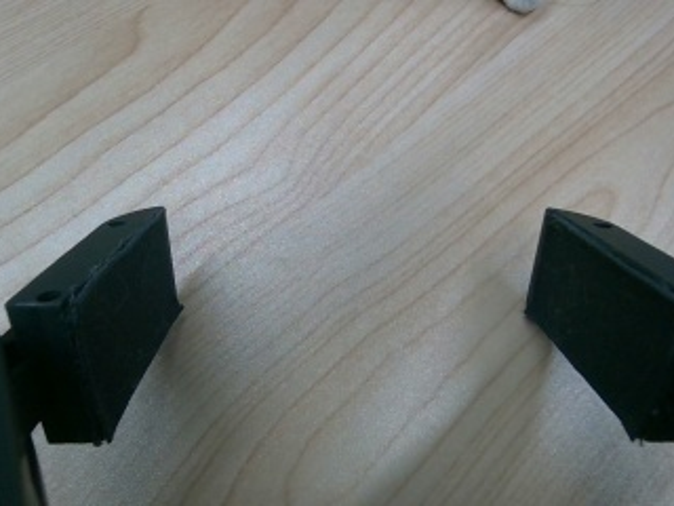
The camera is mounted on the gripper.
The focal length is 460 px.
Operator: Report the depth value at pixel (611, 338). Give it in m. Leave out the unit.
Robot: 0.070
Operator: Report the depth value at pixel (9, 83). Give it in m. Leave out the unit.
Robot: 0.122
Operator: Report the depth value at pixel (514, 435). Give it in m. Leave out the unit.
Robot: 0.089
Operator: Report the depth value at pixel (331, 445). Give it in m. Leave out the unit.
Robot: 0.087
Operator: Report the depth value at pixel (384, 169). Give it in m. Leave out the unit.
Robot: 0.114
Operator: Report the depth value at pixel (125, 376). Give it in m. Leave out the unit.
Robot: 0.068
